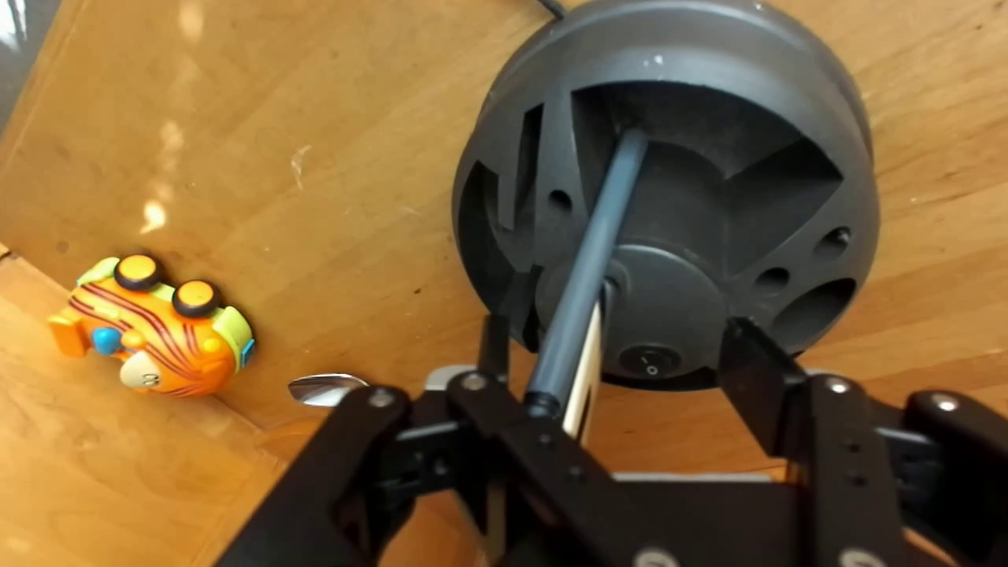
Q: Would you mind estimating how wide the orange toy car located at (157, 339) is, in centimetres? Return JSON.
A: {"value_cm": 7.7}
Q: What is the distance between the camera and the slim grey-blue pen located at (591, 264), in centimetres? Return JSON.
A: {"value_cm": 16.8}
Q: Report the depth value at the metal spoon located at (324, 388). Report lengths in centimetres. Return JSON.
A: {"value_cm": 45.1}
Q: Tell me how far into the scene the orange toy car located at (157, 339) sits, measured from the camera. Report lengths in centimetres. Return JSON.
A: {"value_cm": 39.1}
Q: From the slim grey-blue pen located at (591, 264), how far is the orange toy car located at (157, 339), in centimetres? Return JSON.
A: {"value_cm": 34.6}
